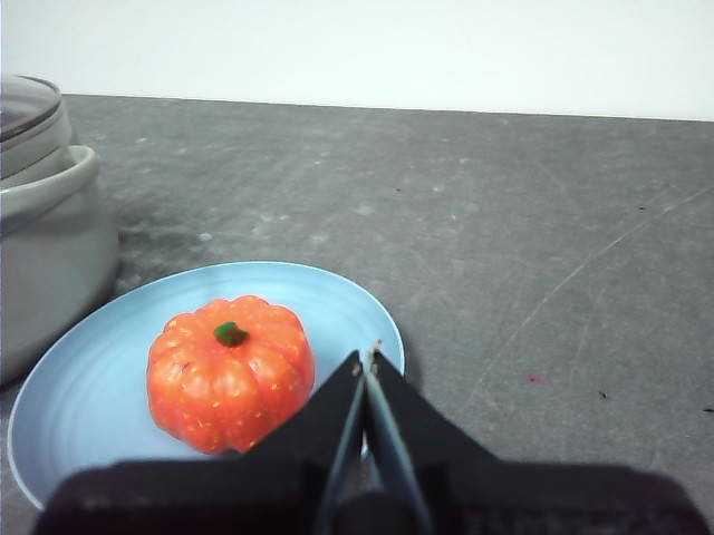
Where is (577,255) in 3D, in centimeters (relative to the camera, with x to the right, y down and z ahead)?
(16.5, -0.8, 39.4)

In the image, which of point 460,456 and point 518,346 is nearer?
point 460,456

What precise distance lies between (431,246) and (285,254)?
0.120 m

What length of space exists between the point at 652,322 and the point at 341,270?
215 millimetres

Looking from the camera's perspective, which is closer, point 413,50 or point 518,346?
point 518,346

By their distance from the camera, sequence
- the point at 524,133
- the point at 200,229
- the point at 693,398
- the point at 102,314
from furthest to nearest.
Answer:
the point at 524,133, the point at 200,229, the point at 102,314, the point at 693,398

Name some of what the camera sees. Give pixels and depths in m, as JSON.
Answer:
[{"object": "blue plate", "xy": [78, 402], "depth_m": 0.277}, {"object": "orange-red pumpkin", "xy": [231, 373], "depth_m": 0.224}]

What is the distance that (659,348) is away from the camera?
1.002 ft

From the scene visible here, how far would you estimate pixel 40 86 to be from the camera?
0.332 m

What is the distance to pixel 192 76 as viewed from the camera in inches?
32.24

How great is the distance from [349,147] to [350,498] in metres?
0.559

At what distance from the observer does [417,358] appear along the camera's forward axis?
307 millimetres

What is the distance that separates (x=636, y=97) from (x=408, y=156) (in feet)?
1.065

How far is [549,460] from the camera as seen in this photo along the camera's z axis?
0.805 ft

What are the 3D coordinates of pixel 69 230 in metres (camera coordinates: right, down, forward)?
(-0.171, -0.021, 0.292)

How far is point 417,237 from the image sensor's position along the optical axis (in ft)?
1.402

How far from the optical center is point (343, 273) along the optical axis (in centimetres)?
38.7

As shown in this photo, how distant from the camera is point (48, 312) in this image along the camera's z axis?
0.942 ft
